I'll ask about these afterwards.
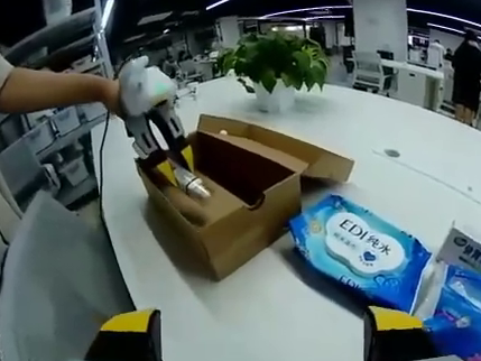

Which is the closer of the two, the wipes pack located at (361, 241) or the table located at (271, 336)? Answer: The table is closer to the camera.
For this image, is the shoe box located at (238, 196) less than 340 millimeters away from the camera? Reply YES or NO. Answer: NO
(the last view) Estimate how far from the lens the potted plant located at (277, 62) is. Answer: I'd say 678 millimeters.
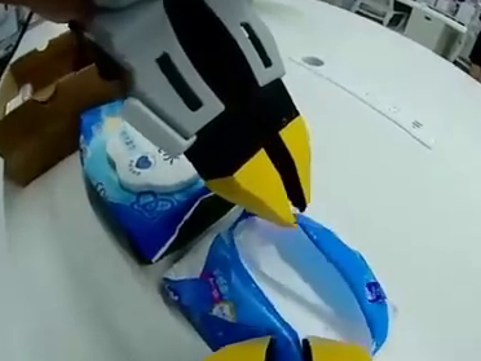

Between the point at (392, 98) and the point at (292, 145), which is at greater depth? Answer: the point at (392, 98)
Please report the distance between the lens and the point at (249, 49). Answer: Close to 115 millimeters.
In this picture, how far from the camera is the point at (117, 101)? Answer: Depth: 266 millimeters.
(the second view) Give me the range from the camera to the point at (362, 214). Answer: Its depth is about 229 millimeters.
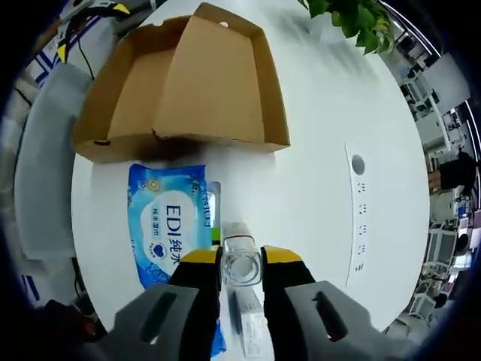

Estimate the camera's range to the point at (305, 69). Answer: Roughly 282 millimeters.
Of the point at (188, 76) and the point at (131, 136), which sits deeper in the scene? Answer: It's the point at (188, 76).
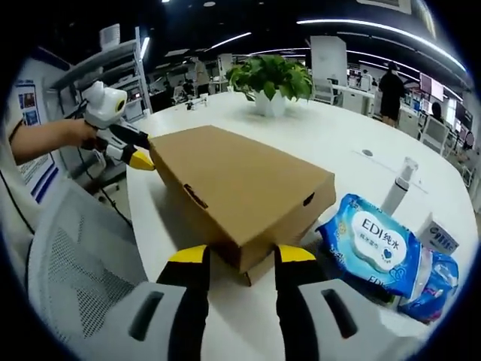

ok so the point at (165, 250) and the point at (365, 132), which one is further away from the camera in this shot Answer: The point at (365, 132) lies farther out.
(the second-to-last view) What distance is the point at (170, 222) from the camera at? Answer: Roughly 169 millimeters.
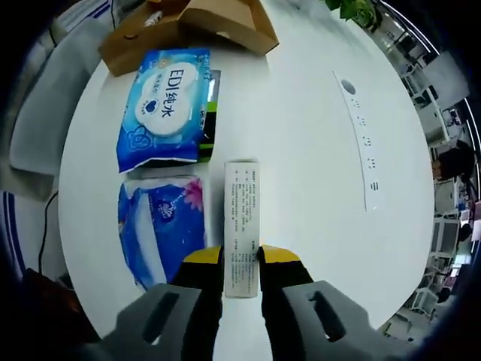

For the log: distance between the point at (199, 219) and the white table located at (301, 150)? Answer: 154 millimeters or so.
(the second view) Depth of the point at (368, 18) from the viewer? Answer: Roughly 2546 millimeters.
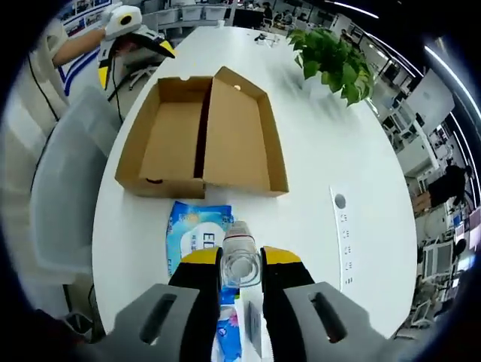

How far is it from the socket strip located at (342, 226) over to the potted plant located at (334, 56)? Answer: ~507 millimeters
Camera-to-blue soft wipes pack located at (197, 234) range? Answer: 236 millimeters or so.
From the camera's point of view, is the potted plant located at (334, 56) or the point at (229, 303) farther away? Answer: The potted plant located at (334, 56) is further.
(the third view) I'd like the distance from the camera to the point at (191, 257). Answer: 89 millimeters, roughly.
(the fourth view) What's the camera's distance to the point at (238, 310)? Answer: Close to 136 millimeters.
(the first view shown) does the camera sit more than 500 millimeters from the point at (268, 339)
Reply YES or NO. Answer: NO
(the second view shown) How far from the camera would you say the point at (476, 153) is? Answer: The camera is 311 millimeters from the point at (476, 153).
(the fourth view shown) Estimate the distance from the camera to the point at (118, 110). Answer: I'd say 204 millimeters.
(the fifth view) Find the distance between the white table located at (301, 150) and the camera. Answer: 200 millimeters from the camera.
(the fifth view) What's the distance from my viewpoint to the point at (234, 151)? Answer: About 190 millimeters.
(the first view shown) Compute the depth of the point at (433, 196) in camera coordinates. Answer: The camera is 336 millimeters from the point at (433, 196).
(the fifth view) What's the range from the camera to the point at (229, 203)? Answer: It's roughly 125 millimeters from the lens.
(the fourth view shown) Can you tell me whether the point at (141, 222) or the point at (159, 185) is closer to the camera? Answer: It looks like the point at (141, 222) is nearer.
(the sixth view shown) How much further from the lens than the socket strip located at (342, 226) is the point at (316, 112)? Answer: About 171 millimeters further away.
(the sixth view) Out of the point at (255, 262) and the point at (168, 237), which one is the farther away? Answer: The point at (168, 237), by depth.
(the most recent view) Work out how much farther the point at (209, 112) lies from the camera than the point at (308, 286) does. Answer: Roughly 228 millimeters.
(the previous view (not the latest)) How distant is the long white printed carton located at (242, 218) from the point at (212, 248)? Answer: roughly 33 millimeters
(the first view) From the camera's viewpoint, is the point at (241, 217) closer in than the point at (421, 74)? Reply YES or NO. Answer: YES
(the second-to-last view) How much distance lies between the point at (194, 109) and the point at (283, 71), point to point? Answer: I get 182 millimeters.
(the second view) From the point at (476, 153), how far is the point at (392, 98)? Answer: Straight line: 167 millimeters.
